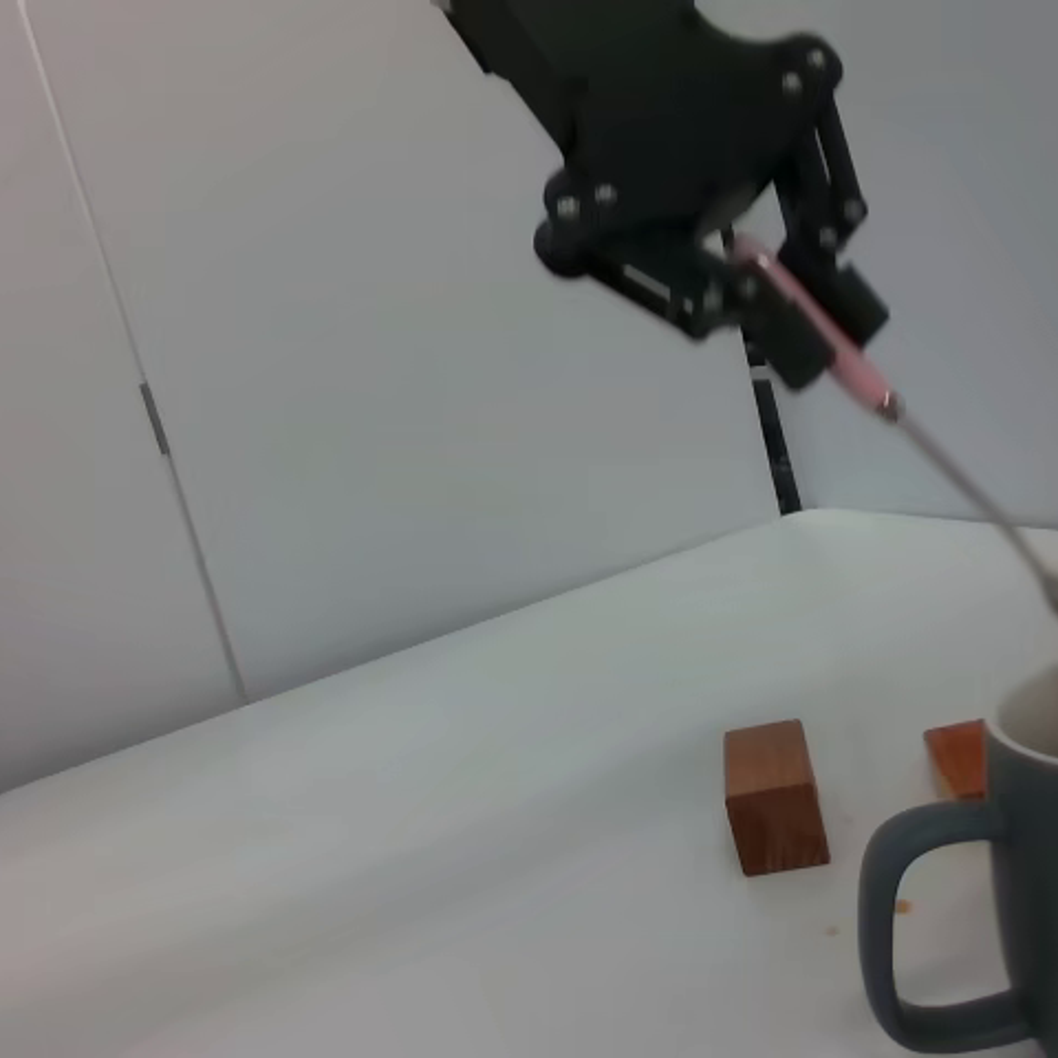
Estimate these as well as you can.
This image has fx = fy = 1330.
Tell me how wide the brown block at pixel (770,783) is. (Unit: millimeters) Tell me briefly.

The span of the brown block at pixel (770,783) from edge to edge is 30 millimeters.

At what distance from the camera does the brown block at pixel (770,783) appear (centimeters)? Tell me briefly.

Looking through the camera, the brown block at pixel (770,783) is about 44.8 centimeters away.

